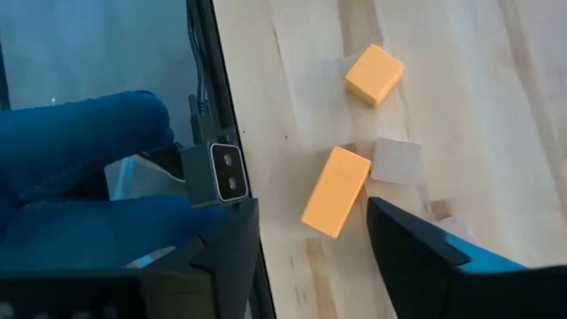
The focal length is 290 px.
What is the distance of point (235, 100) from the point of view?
25.0cm

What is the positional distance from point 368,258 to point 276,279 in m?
0.077

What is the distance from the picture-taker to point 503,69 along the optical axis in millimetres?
203

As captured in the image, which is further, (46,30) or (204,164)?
(46,30)

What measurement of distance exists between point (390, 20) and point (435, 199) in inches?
5.57

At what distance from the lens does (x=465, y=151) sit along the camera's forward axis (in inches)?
8.21

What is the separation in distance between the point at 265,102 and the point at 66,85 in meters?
1.456

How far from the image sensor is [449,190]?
0.211 m

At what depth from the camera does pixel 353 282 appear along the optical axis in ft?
0.738

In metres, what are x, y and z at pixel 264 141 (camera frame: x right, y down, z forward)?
(-0.021, -0.016, 0.243)

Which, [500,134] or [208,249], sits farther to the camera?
[500,134]

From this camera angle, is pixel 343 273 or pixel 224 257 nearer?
pixel 224 257

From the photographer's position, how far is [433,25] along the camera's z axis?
21.4cm

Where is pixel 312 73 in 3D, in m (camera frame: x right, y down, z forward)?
(0.019, -0.071, 0.235)

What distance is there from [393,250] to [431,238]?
0.59 inches

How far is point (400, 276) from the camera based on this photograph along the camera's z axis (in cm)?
8.1

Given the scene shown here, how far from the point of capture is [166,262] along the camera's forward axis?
0.062 meters
